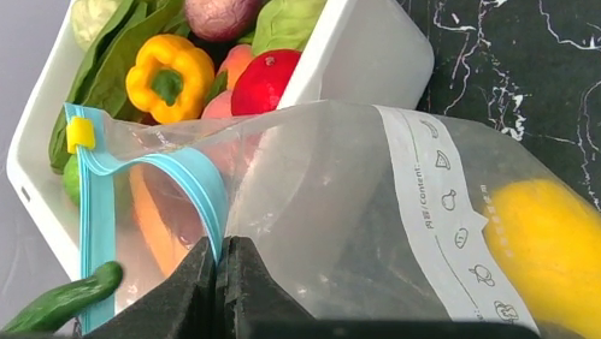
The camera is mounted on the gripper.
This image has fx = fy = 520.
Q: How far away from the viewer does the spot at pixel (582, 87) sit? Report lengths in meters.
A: 0.343
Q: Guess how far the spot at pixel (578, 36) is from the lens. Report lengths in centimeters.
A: 35.3
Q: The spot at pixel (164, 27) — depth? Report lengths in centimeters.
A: 46.8
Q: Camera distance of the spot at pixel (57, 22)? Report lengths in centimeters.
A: 75.4
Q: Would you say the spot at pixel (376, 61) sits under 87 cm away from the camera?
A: Yes.
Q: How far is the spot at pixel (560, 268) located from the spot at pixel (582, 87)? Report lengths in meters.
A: 0.139
